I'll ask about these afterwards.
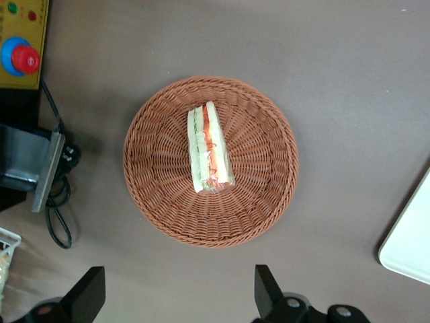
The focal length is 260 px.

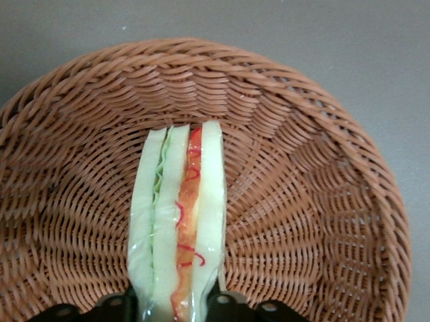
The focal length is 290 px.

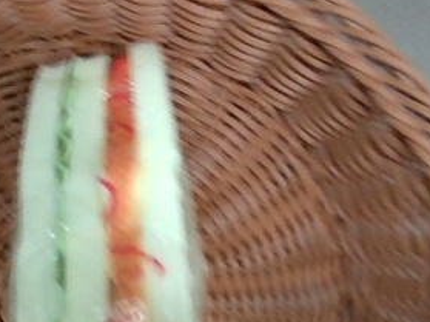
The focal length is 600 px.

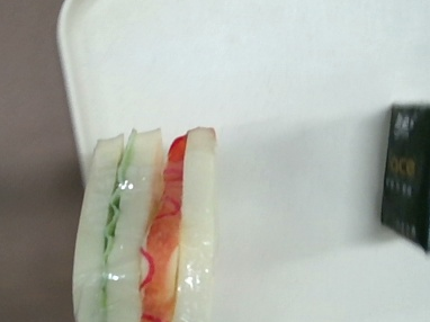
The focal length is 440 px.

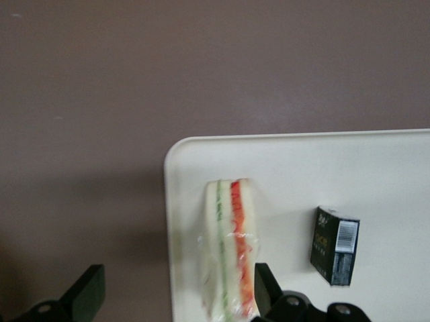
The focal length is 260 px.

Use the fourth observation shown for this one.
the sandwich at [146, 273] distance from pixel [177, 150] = 6.2 centimetres
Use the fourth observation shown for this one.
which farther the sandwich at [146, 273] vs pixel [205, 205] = pixel [205, 205]
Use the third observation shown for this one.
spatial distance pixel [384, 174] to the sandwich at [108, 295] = 11.8 centimetres
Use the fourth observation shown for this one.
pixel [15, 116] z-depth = 24.9 centimetres
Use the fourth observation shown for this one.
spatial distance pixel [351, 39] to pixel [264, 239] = 12.5 centimetres
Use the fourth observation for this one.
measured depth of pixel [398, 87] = 25.9 centimetres
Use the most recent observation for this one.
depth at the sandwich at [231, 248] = 24.8 centimetres
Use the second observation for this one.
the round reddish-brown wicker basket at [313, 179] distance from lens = 20.3 centimetres
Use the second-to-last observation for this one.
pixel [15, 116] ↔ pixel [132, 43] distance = 7.9 centimetres
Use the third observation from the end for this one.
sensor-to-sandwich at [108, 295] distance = 15.5 centimetres
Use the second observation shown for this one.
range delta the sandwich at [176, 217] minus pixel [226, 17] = -8.0 centimetres
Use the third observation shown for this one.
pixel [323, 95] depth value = 22.3 centimetres
